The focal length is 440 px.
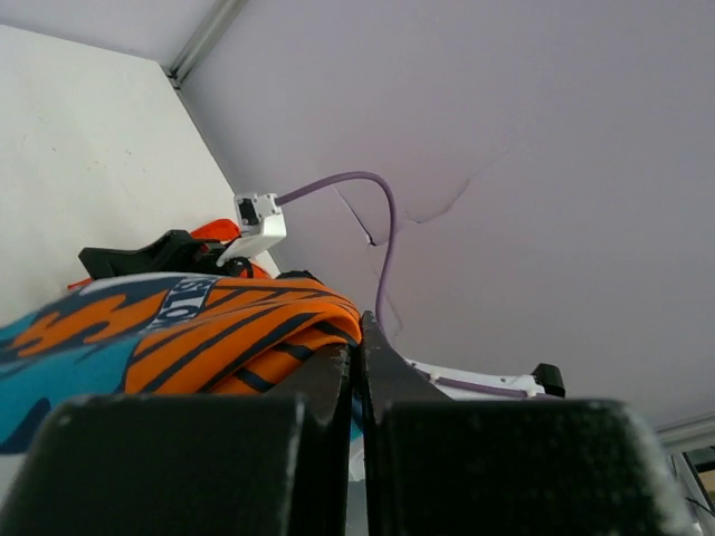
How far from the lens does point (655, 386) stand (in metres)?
0.668

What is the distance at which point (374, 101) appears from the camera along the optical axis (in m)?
0.757

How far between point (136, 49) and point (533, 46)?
0.717 metres

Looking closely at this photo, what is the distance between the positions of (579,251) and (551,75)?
0.266 m

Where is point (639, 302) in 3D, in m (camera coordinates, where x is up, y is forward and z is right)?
(-0.054, 0.649, 0.409)

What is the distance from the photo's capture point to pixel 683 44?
56.2 cm

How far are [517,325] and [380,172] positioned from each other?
0.358 metres

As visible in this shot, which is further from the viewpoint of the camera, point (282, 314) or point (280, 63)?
point (280, 63)

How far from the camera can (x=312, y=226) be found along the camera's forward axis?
0.868 m

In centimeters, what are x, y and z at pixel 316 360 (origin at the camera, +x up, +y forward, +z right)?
(-2.2, 10.1, -1.2)

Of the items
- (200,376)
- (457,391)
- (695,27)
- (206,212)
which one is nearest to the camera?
(200,376)

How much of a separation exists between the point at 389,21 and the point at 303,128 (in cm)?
24.3

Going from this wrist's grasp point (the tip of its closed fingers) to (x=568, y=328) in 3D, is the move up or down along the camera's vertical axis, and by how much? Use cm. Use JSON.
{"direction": "down", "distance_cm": 8.3}

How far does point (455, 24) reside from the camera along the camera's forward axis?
672 mm

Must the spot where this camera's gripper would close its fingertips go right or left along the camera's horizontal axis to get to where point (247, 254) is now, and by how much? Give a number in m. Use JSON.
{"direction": "left", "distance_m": 0.113}

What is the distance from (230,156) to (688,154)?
2.626ft

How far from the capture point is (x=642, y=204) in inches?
24.40

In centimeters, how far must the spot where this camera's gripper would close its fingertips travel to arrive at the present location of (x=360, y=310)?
71.3

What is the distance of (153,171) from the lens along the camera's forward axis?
71.4 centimetres

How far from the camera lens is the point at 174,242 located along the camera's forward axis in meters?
0.369

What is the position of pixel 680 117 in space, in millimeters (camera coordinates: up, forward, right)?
(199, 580, 420)

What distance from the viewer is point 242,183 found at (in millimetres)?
907

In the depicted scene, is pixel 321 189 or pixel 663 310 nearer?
pixel 663 310

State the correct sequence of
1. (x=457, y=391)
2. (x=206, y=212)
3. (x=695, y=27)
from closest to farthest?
1. (x=457, y=391)
2. (x=695, y=27)
3. (x=206, y=212)

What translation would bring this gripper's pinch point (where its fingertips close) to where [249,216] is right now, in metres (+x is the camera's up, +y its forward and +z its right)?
(0.064, 0.241, -0.105)

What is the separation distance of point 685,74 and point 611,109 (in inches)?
3.52
